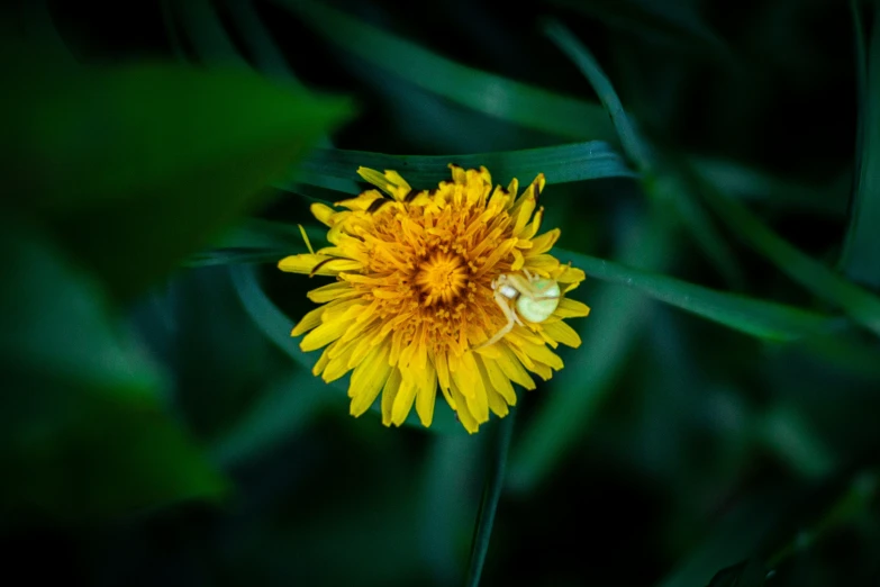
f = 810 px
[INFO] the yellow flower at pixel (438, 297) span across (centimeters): 4
